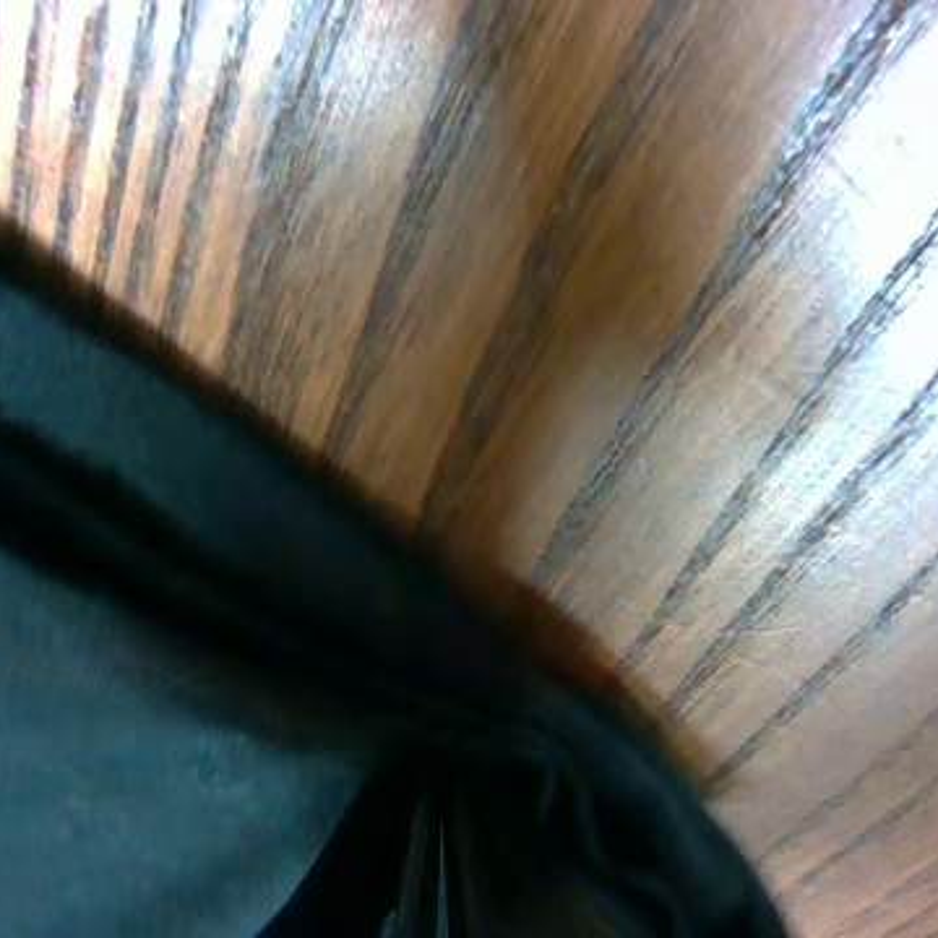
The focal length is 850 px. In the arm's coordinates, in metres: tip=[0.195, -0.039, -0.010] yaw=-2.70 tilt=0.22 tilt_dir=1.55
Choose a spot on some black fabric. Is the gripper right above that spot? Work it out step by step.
Black fabric: pixel (35, 650)
Spot straight below the gripper: (441, 760)
Gap right in the image ≈ -0.044 m
Gap up in the image ≈ 0.014 m
Image right, in the arm's axes = (cos(yaw), sin(yaw)) = (cos(-2.70), sin(-2.70)) = (-0.904, -0.427)
Image up, in the arm's axes = (-sin(yaw), cos(yaw)) = (0.427, -0.904)
Move = gap right × image right + gap up × image up = -0.044 × (-0.904, -0.427) + 0.014 × (0.427, -0.904) = (0.046, 0.006) m
Target = tip + move = (0.195, -0.039) + (0.046, 0.006) = (0.241, -0.033) m
Distance to move = √(0.046² + 0.006²) = 0.046 m
Lined up (within 0.02 m)? 0.046 ≥ 0.02, so no
